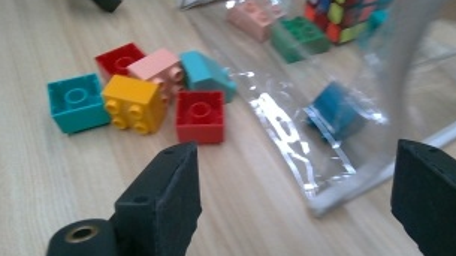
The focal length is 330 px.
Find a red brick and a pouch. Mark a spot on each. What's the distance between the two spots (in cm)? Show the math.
Red brick: at (201, 117), depth ≈ 21.5 cm
Pouch: at (402, 72), depth ≈ 11.3 cm
Difference in the image plane ≈ 9.2 cm
Depth difference = 21.5 − 11.3 = 10.2 cm
Straight-line distance = √(difference in the image plane² + depth difference²) = √(9.2² + 10.2²) = 13.7 cm
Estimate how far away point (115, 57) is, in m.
0.244
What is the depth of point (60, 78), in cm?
25.0
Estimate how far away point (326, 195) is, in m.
0.200
